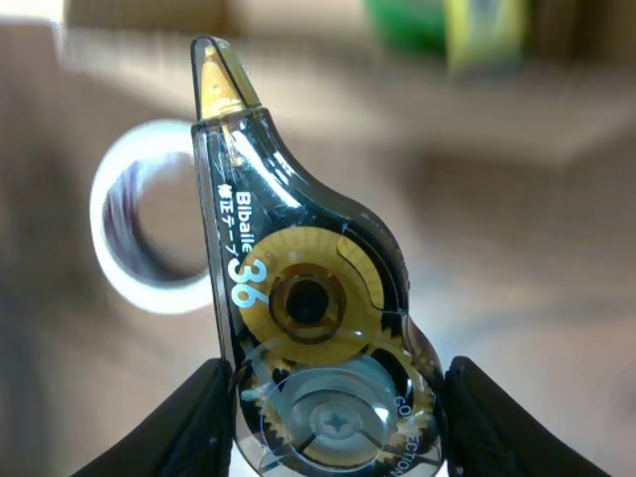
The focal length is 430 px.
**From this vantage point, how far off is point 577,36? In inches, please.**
I'd estimate 7.8 inches.

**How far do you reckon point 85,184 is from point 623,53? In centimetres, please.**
My estimate is 29.7 centimetres.

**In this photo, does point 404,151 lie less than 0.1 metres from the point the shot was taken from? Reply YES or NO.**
NO.

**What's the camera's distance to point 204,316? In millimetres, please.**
The depth is 246 millimetres.

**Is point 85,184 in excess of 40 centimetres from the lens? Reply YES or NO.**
NO.

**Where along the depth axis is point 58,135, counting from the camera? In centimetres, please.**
That's 26.8 centimetres.

